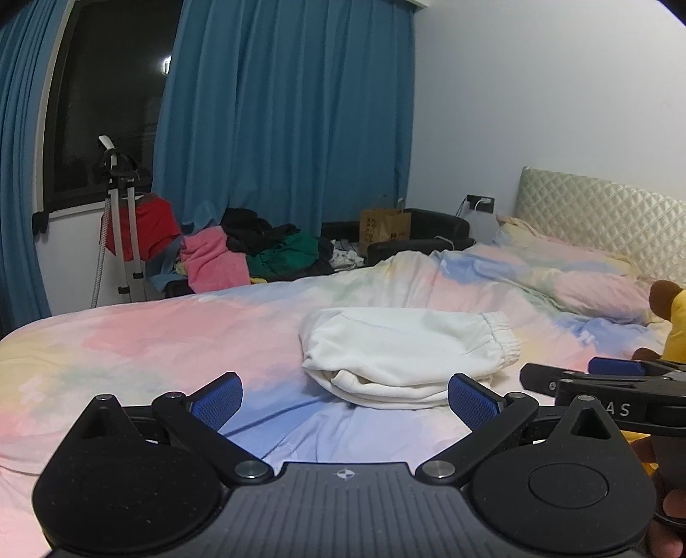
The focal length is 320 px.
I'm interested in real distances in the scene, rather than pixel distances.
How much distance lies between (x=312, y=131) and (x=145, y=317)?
164.0cm

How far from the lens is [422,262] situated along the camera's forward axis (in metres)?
1.015

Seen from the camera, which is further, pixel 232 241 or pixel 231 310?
pixel 232 241

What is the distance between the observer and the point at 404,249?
143.4 centimetres

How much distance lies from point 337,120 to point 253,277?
47.08 inches

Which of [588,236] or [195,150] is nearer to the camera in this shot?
[588,236]

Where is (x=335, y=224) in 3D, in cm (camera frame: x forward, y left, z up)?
(205.2, 4.8, 48.8)

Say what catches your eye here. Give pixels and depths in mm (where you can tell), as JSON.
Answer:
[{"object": "folded white garment", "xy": [398, 356]}, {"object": "paper bag", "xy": [383, 227], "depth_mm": 1837}, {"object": "quilted headboard", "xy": [600, 223], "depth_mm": 1047}, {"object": "pastel bedspread", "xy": [142, 343], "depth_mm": 524}, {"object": "garment steamer stand", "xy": [133, 227], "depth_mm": 1213}]

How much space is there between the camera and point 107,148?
921 millimetres

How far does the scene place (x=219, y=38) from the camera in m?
1.288

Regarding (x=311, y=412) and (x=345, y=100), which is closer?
(x=311, y=412)

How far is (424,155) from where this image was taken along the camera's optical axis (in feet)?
6.681

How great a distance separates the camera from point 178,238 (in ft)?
4.856

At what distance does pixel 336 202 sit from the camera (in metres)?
2.063

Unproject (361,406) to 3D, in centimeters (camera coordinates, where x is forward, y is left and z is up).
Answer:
(42.0, -2.6, -14.5)

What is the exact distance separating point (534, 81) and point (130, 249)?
7.302 ft

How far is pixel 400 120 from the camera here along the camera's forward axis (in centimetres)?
203.4

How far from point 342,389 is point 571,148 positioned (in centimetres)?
157.6
